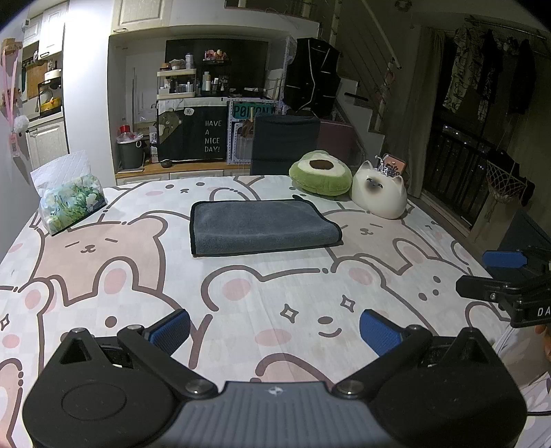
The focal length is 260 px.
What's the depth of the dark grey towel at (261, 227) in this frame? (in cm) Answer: I'd say 52.5 centimeters.
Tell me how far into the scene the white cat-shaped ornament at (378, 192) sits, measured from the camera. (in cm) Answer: It's about 62.7 centimeters away.
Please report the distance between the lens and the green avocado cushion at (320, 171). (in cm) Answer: 65.4 centimeters from the camera.
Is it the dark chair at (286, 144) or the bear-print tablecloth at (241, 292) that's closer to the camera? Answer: I'd say the bear-print tablecloth.
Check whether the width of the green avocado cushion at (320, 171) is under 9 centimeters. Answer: No
